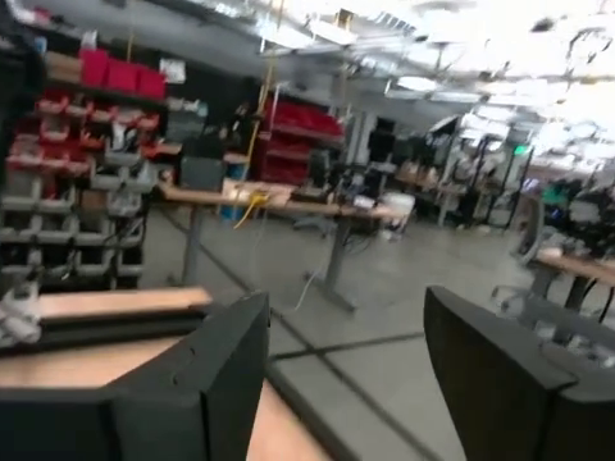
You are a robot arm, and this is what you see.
Operator: How far from the camera would you say the spot at pixel [338, 259] is in m?
Robot: 3.20
Operator: nearer the camera? the spot at pixel [253, 27] or the spot at pixel [524, 338]
Robot: spot at pixel [524, 338]
Operator: What's the distance from my viewpoint to the spot at pixel [400, 41] in m?
Robot: 5.24
Operator: For this image, determine the depth of the spot at pixel [340, 39]. (Unit: m)
Robot: 5.20
